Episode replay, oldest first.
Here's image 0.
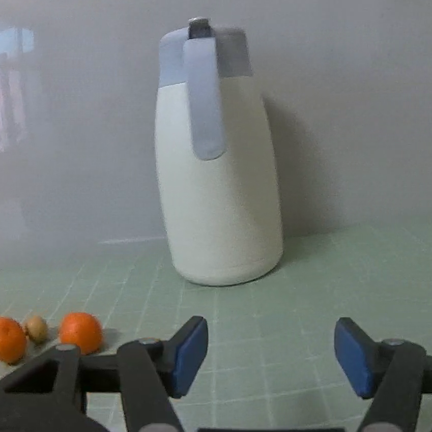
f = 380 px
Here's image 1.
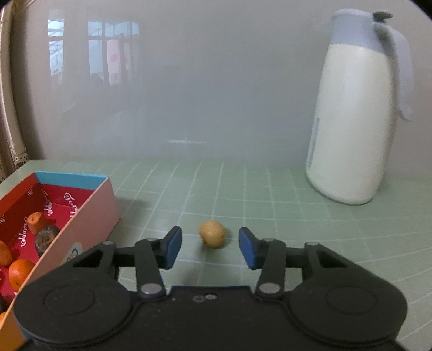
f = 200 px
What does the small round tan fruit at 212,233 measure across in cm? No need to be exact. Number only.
3

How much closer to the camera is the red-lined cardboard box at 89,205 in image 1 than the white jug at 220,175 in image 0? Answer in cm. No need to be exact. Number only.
18

